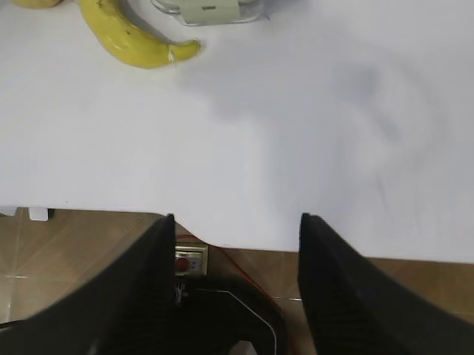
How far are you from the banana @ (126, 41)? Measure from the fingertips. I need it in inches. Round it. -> The banana @ (126, 41) sits 10 inches from the gripper's fingertips.
